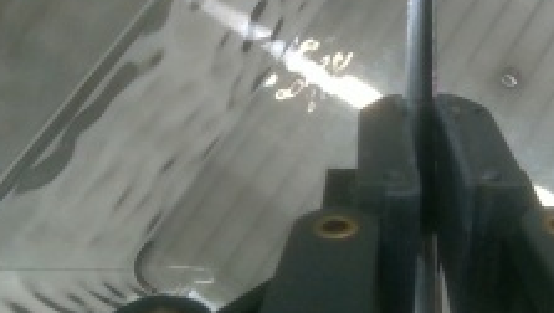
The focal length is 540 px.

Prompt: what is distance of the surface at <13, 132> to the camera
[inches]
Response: The surface at <13, 132> sits about 7.7 in away.

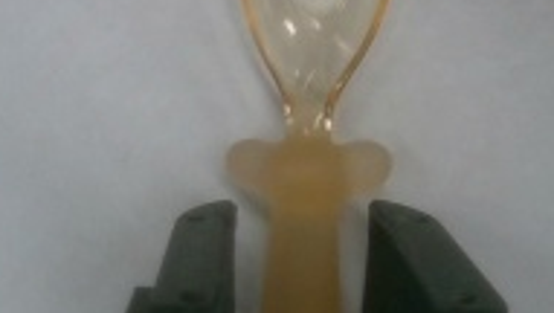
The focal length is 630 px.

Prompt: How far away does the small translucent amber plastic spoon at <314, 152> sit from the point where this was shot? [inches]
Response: About 4.1 in.

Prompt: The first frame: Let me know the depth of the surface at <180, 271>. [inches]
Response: Approximately 7.7 in.

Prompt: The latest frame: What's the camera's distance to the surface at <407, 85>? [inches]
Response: I'd say 4.6 in.

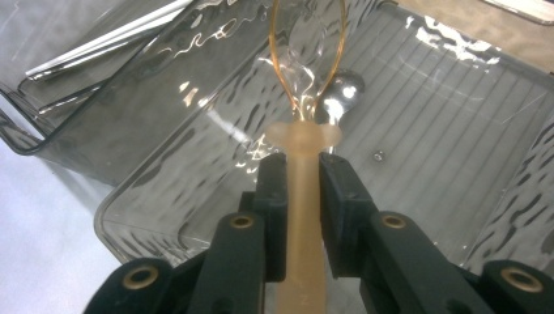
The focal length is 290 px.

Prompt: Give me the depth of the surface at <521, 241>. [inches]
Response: The depth is 5.2 in.

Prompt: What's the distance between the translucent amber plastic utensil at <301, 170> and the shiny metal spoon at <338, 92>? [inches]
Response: Roughly 5.5 in in a straight line.

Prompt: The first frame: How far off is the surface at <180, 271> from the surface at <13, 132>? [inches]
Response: They're about 2.8 in apart.

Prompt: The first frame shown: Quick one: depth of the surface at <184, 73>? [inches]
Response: 6.2 in, roughly.

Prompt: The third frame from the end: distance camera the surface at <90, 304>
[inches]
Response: 6.3 in.

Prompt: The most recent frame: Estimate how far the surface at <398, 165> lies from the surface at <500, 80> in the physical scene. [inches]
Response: approx 4.1 in

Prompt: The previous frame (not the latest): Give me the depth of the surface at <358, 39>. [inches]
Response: Approximately 4.6 in.

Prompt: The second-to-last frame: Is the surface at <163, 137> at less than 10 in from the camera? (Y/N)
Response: Y

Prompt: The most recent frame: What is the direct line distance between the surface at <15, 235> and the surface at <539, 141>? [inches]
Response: Estimated: 14.3 in.

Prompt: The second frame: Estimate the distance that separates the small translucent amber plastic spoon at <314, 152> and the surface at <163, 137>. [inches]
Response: About 1.2 in.

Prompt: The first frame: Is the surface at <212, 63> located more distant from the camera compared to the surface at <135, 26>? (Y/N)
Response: Y

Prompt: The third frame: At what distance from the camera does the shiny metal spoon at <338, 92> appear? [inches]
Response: I'd estimate 8.2 in.

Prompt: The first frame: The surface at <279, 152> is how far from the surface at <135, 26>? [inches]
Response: It's about 3.1 in.

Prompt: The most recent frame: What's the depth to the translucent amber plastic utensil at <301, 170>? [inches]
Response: Close to 3.3 in.

